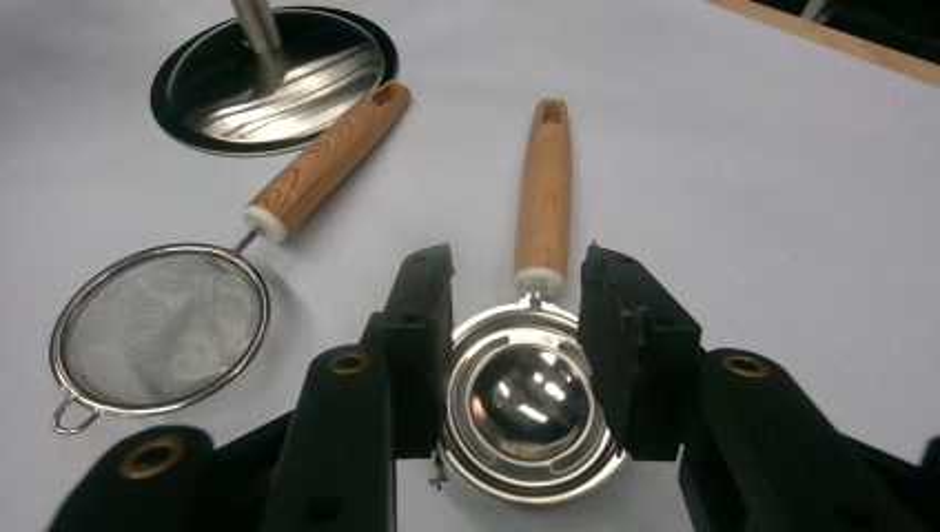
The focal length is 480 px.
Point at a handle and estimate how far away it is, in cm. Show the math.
Location: (295, 193)
Endpoints: (313, 140), (345, 174)
Size in the image = sqrt((345 - 313)**2 + (174 - 140)**2) = 47 px
Actual size ~ 2.2 cm
Distance from the camera = focal length * actual size / size in the image = 480 * 2.2 / 47 = 22.5 cm
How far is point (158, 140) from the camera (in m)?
0.265
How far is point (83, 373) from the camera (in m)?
0.161
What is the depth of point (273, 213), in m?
0.200
